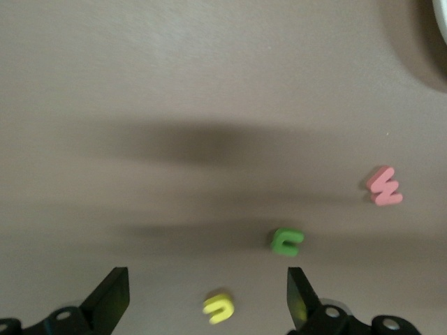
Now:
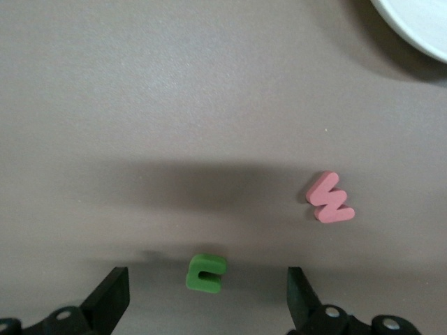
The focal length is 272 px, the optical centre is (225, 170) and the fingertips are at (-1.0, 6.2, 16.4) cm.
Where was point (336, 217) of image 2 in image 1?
[388, 201]
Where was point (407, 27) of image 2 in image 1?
out of view
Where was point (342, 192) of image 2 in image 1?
[395, 183]
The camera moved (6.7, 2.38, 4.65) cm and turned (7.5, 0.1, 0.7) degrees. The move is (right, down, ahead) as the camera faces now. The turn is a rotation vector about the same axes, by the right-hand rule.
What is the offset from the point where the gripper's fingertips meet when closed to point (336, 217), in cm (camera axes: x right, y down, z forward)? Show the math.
Match in image 1: (388, 201)
Lens distortion: small
Corrected for the turn = (388, 201) rotated by (-7.5, -0.1, -0.7) degrees = (392, 236)
Parallax in x = 392 - 336 = 56 px
Pixels from centre = 392 - 225 = 167 px
Depth = (focal length · move right - pixels from centre · move ahead) / parallax = (272 · 6.7 - 167 · 4.65) / 56 = (1822.4 - 776.55) / 56 = 1045.85 / 56 = 18.7 cm
Right of the camera = (x - centre x) · depth / focal length = (336 - 225) · 18.7 / 272 = 7.6 cm
Down from the camera = (y - centre y) · depth / focal length = (217 - 170) · 18.7 / 272 = 3.2 cm
Offset = (right, down, depth) - fingertips = (7.6, 3.2, 18.7) - (-1.0, 6.2, 16.4) = (8.6, -3.0, 2.3) cm
Between the fingers? no
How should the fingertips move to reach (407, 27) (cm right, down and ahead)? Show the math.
Match in image 1: out of view, so can't triangulate
Depth ≈ 14.9 cm
Right of the camera ≈ 10.1 cm
Down from the camera ≈ -8.0 cm
Offset = (right, down, depth) - fingertips = (10.1, -8.0, 14.9) - (-1.0, 6.2, 16.4) = (11.1, -14.2, -1.5) cm
Between the fingers? no
